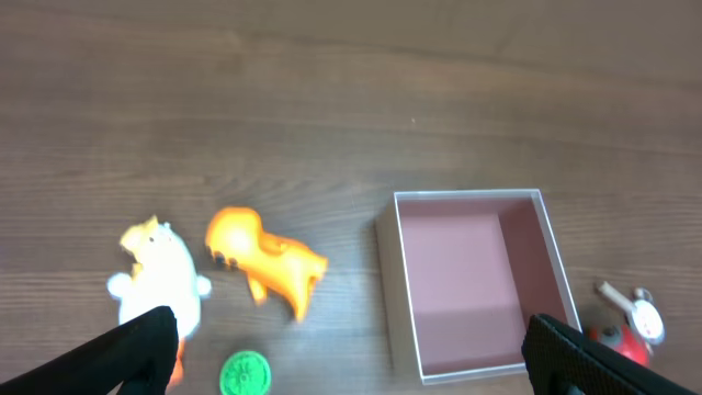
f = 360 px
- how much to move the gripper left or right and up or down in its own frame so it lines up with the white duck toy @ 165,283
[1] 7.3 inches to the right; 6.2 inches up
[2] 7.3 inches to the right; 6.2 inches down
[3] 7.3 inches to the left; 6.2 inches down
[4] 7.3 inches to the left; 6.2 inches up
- 3
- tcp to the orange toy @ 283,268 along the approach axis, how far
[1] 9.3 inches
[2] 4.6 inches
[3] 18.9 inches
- 1
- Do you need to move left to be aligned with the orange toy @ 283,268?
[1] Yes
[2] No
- 1
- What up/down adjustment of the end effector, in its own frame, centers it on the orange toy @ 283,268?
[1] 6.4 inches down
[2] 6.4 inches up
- 1
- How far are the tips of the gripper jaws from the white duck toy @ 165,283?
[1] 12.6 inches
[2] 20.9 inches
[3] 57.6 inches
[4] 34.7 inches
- 1
